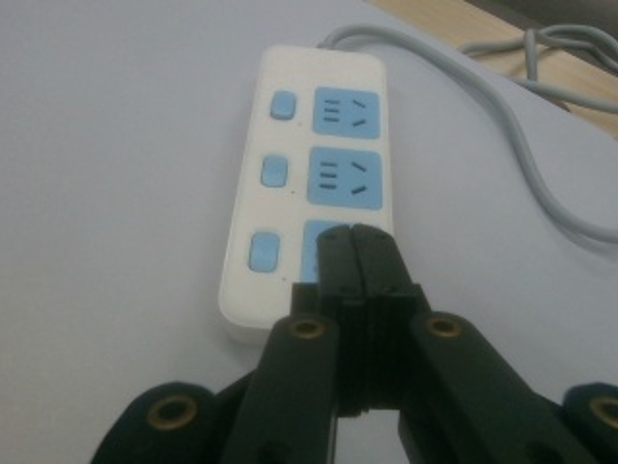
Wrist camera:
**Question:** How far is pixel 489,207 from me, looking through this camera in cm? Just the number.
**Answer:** 23.3

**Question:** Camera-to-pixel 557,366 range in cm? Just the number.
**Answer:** 19.1

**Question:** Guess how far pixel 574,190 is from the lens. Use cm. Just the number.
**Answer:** 24.4

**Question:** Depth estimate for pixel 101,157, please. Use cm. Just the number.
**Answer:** 22.9

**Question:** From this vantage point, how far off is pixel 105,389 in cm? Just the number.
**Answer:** 17.1

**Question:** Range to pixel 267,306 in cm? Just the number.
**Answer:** 16.4

